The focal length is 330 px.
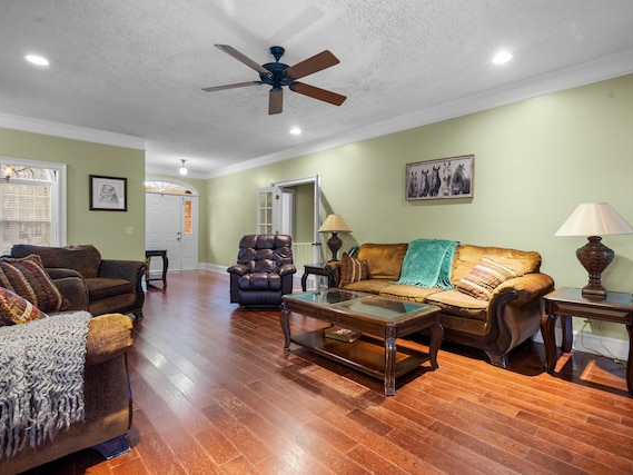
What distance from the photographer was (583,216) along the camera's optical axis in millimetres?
2595

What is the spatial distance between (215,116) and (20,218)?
3359 mm

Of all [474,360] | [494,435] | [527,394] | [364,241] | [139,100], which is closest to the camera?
[494,435]

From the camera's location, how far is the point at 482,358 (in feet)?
9.60

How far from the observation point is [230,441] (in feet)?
5.81

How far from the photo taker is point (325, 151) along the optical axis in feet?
18.4

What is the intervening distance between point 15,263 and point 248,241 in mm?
2871

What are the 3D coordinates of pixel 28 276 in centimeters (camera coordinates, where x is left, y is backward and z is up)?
(216, -251, -29)

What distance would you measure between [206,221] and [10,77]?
5567 millimetres

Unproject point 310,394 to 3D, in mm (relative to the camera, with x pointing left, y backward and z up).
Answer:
(38, -2270, -1063)

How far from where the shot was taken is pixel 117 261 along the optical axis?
4.23 meters

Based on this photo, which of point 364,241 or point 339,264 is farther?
point 364,241

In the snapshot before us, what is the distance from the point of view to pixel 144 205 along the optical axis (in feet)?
18.6

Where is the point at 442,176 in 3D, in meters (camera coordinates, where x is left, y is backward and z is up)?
(-1.53, -4.07, 0.74)

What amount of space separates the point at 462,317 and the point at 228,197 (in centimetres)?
629

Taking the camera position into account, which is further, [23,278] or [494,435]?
[23,278]

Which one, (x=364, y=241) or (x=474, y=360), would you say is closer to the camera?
(x=474, y=360)

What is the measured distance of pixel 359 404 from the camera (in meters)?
2.15

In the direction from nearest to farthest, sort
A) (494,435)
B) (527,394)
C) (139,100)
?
1. (494,435)
2. (527,394)
3. (139,100)

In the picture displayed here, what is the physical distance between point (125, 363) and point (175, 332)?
2.03m

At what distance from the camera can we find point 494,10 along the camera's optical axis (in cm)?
229

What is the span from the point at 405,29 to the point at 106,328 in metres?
2.75

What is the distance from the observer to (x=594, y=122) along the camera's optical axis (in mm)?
3016
